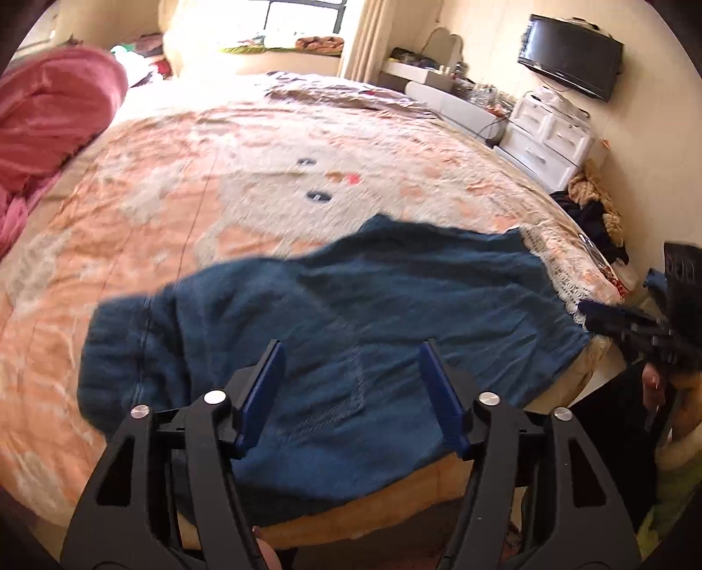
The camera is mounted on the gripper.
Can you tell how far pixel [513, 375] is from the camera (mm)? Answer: About 186 mm.
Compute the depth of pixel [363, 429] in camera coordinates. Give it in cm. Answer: Somewhere near 13.8 cm.
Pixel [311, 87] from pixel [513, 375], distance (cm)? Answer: About 118.8 cm.
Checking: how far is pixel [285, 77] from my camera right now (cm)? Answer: 112.1 cm.
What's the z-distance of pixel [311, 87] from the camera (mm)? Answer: About 920 mm from the camera.
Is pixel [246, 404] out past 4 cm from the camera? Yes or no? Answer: yes
